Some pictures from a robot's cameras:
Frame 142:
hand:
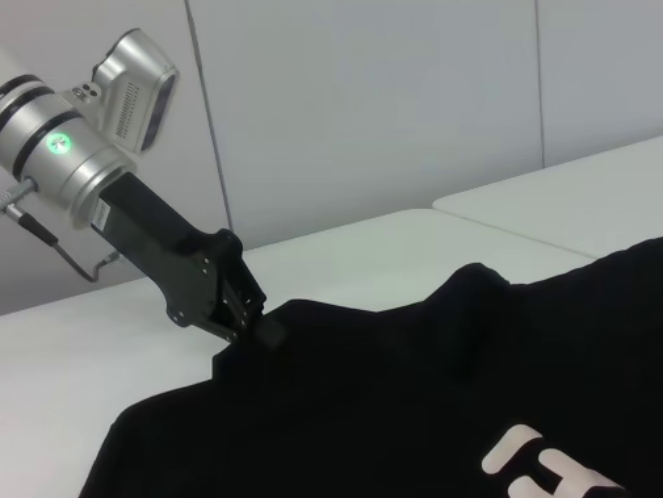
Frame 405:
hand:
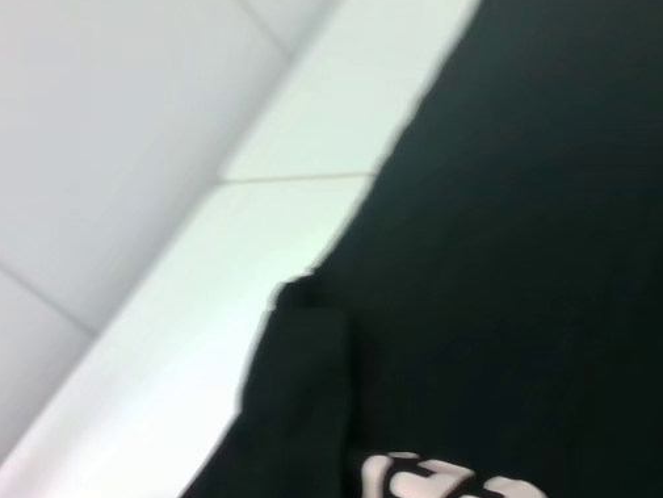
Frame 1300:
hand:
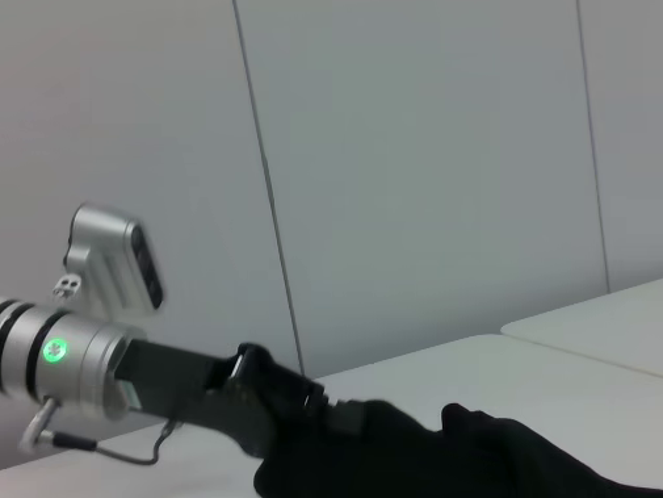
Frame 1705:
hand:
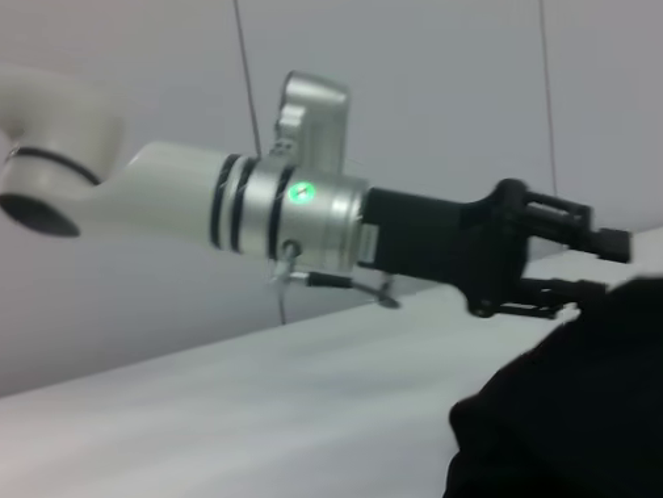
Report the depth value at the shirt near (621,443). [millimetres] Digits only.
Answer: 423
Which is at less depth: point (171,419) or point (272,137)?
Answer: point (171,419)
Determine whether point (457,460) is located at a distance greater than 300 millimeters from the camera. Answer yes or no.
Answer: Yes
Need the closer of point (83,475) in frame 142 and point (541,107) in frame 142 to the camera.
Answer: point (83,475) in frame 142
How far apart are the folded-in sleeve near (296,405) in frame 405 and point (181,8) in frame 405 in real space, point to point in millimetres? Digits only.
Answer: 569
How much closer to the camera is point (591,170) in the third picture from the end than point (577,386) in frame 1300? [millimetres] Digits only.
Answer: 185
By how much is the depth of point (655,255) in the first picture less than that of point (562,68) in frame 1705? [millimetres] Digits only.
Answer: 422
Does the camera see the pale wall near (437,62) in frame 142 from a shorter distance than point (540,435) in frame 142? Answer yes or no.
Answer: No
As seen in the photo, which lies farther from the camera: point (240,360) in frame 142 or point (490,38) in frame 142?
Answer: point (490,38) in frame 142
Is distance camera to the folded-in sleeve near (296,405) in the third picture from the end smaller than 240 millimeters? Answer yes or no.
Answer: No
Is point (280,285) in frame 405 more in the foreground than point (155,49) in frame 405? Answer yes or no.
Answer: Yes
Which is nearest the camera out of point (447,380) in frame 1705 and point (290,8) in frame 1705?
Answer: point (447,380) in frame 1705
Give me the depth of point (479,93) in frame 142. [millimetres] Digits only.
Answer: 943
